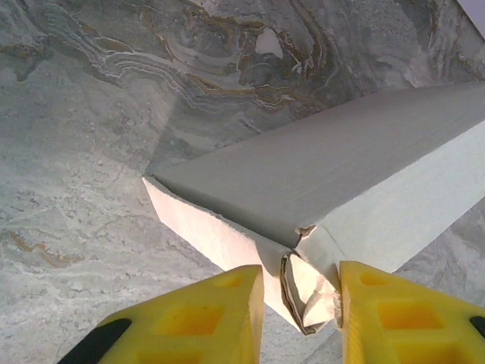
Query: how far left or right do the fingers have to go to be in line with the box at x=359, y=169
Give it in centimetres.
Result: right 2.2 centimeters
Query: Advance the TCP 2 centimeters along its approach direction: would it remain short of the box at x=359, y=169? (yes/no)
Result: yes
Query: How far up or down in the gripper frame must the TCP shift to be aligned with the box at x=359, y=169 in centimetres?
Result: up 1.3 centimeters
